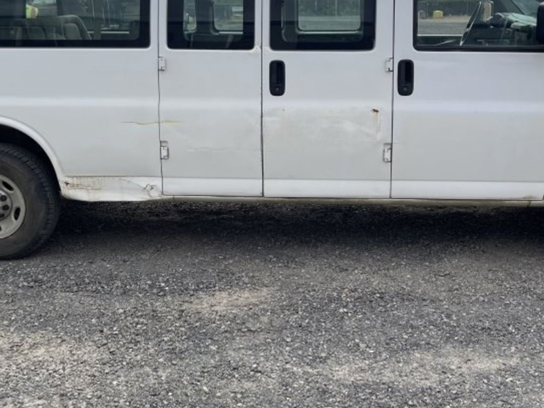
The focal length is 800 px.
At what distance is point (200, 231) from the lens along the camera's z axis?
247 inches

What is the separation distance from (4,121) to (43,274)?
107 cm

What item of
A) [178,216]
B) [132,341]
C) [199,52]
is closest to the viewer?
[132,341]

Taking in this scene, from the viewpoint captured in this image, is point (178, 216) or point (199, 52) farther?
point (178, 216)

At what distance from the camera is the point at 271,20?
16.9 ft

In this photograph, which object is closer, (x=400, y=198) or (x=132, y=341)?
(x=132, y=341)

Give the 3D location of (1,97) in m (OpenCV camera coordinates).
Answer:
(-1.83, -0.72, 5.40)

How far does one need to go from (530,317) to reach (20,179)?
343cm

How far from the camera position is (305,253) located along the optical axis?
570 cm

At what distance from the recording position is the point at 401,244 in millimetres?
5866

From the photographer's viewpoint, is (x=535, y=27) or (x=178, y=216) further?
(x=178, y=216)

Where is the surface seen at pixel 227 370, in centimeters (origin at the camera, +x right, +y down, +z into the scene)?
(-22, 81, 400)

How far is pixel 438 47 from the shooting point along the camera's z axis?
16.8 ft

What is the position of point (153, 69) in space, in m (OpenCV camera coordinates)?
(-0.79, -0.90, 5.28)

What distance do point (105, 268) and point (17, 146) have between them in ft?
3.49

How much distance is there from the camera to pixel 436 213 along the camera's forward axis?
263 inches

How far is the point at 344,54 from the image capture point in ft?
16.9

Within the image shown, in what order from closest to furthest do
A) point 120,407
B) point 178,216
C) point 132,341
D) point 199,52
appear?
point 120,407, point 132,341, point 199,52, point 178,216

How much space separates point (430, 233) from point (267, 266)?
144 centimetres

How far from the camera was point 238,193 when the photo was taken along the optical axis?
548 cm

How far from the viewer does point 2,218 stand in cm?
564

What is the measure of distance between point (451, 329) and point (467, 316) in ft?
0.74

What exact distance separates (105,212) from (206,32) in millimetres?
2254
